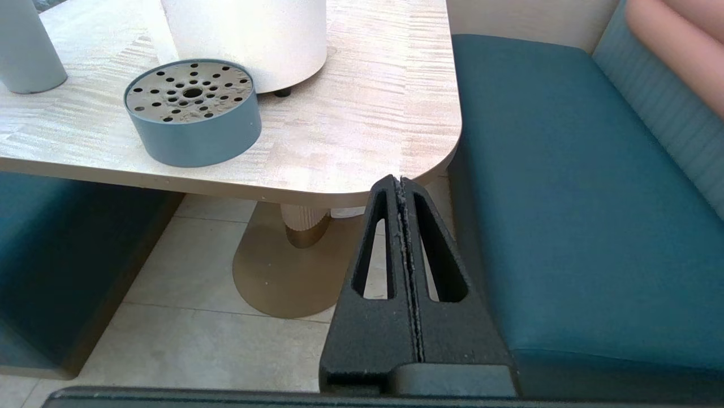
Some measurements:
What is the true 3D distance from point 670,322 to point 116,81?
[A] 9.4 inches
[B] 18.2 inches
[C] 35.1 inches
[C] 35.1 inches
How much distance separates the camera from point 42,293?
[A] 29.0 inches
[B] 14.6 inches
[A] 29.0 inches
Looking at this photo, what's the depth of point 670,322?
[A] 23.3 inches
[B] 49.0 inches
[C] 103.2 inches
[A] 23.3 inches
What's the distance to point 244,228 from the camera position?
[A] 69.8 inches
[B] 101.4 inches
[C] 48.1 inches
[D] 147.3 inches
[C] 48.1 inches
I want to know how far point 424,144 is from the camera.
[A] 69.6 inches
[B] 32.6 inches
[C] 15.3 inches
[C] 15.3 inches
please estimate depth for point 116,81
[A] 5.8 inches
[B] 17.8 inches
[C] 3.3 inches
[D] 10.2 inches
[B] 17.8 inches
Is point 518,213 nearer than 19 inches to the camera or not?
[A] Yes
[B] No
[B] No
